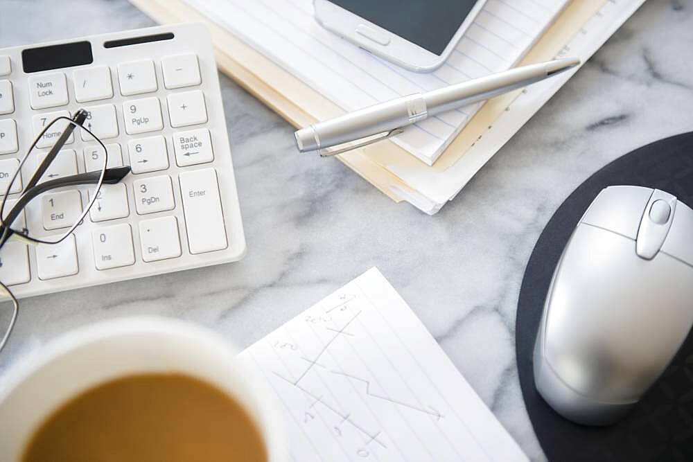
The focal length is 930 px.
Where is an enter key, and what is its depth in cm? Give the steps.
Location: (202, 210)
Endpoints: (196, 170), (209, 251)
Span in the image = sqrt((209 - 196)^2 + (251 - 170)^2) = 82 px
True span: about 3.6 cm
Depth = focal length * true span / span in the image = 930 * 3.6 / 82 = 40.8 cm
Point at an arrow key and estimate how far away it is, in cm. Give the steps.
Location: (57, 259)
Endpoints: (38, 271), (76, 246)
Span in the image = sqrt((76 - 38)^2 + (271 - 246)^2) = 45 px
True span: about 1.9 cm
Depth = focal length * true span / span in the image = 930 * 1.9 / 45 = 39.3 cm
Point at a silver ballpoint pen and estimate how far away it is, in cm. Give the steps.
Location: (418, 107)
Endpoints: (298, 145), (579, 59)
Span in the image = sqrt((579 - 298)^2 + (145 - 59)^2) = 294 px
True span: about 12.8 cm
Depth = focal length * true span / span in the image = 930 * 12.8 / 294 = 40.5 cm
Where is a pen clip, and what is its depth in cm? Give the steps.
Location: (362, 143)
Endpoints: (320, 156), (403, 129)
Span in the image = sqrt((403 - 320)^2 + (156 - 129)^2) = 87 px
True span: about 3.9 cm
Depth = focal length * true span / span in the image = 930 * 3.9 / 87 = 41.7 cm
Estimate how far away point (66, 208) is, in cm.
39.9
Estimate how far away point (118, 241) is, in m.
0.396
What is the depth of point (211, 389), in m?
0.300
